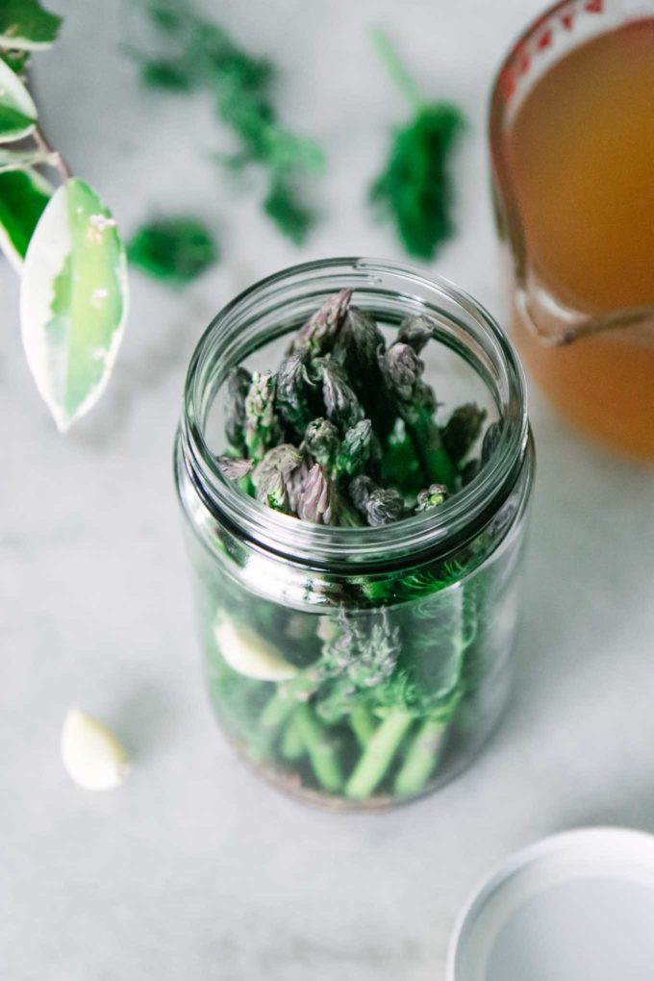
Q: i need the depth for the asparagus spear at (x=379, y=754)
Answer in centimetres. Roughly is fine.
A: approximately 52 cm
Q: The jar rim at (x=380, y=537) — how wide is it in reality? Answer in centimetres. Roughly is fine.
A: approximately 8 cm
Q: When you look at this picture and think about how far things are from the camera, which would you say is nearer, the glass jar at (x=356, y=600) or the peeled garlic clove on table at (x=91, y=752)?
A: the glass jar
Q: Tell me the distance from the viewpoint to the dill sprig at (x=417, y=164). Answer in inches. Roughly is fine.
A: approximately 25 in
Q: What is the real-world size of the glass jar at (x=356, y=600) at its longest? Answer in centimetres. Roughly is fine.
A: approximately 14 cm
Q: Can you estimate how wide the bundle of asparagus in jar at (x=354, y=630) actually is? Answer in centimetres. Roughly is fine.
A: approximately 8 cm
